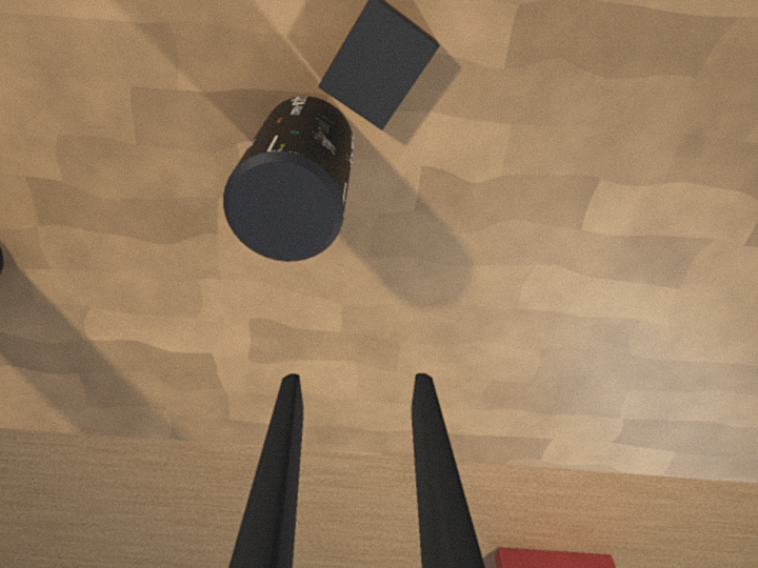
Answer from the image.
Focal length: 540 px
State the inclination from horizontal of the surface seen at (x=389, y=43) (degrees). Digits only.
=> 0
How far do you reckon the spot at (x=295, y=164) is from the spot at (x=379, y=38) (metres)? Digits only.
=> 0.117
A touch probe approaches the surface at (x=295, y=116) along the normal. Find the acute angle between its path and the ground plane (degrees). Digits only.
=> 0
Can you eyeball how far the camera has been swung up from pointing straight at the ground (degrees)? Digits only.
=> 33
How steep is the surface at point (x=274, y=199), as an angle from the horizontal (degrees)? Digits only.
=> 0
